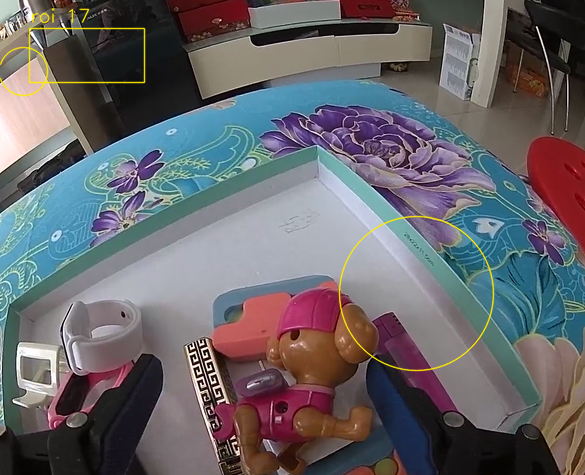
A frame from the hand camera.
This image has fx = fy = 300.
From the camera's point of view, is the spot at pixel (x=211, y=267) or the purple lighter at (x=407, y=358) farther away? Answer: The spot at pixel (x=211, y=267).
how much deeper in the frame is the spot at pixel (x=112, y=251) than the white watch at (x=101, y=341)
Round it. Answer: Roughly 3 in.
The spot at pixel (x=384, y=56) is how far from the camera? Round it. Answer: Maybe 53 in.
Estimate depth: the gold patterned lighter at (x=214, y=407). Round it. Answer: It's 5 in away.
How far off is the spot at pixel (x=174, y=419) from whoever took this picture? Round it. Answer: The depth is 5 in.
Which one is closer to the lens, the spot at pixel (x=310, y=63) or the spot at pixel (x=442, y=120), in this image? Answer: Looks like the spot at pixel (x=442, y=120).
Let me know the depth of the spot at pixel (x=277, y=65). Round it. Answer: 47 in, roughly.
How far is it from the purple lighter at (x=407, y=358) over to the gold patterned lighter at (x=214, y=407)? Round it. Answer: Somewhere around 4 in.
